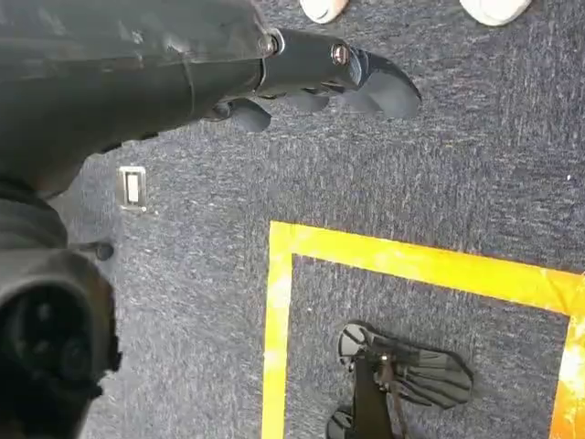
Which is further into the scene, the surface at <306, 161> or the surface at <158, 305>?
=> surface at <158, 305>
Work out which of the surface at <102, 256> and the surface at <344, 160> is closer to the camera.
=> surface at <344, 160>
What depth would a depth sensor at the camera report for the surface at <199, 169> in cm?
=> 84.8
distance from camera to the surface at <194, 345> in cm?
=> 92.4
How far off is the surface at <324, 241> from whoever took this picture in cm?
=> 69.4
